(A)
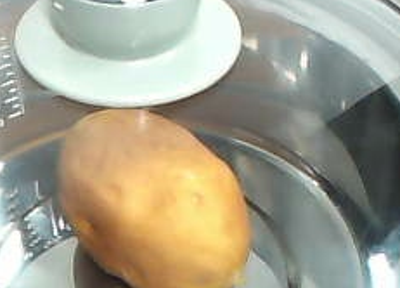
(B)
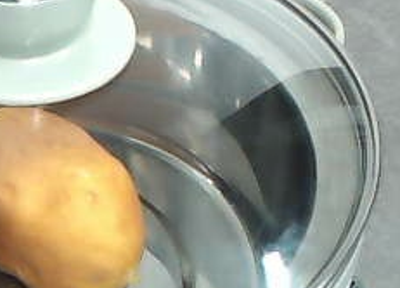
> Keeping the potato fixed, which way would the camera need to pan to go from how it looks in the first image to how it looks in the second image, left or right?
Right
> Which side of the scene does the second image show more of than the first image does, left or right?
Right
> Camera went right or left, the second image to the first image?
Left
